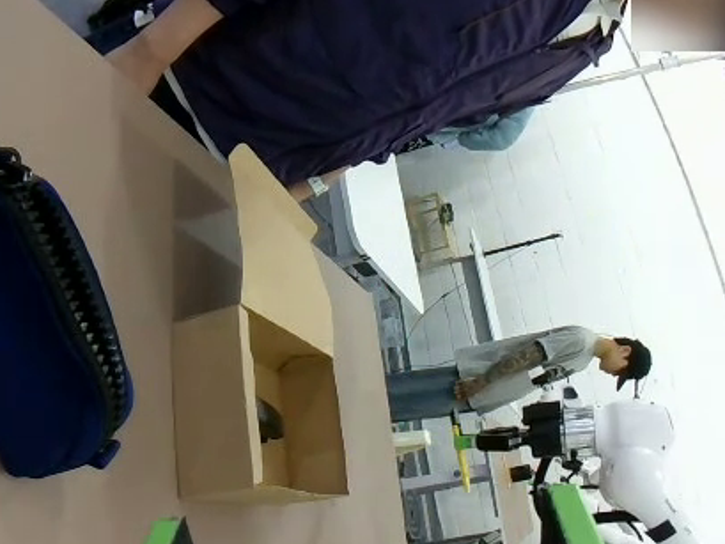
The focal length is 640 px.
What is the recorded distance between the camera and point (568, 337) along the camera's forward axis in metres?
2.713

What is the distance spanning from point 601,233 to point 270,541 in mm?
4208

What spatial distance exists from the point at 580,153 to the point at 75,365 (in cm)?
484.3

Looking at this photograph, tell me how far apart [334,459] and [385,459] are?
431 millimetres

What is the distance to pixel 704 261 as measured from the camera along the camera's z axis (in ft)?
13.278

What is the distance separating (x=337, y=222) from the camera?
4.705 ft

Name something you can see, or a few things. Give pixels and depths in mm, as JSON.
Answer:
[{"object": "box", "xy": [233, 424], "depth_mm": 582}, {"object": "pouch", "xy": [29, 334], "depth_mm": 381}]

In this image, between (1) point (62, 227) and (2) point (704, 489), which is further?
(2) point (704, 489)

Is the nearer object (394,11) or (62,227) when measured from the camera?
(62,227)

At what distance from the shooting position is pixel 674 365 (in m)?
3.914

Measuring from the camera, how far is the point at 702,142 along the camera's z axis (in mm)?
4316

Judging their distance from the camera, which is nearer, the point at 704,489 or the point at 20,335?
the point at 20,335

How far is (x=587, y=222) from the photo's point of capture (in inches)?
177.85

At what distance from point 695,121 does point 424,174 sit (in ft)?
7.339

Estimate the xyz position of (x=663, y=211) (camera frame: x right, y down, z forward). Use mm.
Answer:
(2173, -470, 4296)

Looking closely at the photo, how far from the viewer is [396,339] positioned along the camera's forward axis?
4.028m

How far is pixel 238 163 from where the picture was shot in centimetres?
70.7

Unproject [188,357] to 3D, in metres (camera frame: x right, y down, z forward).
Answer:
(-0.175, 0.084, 0.625)
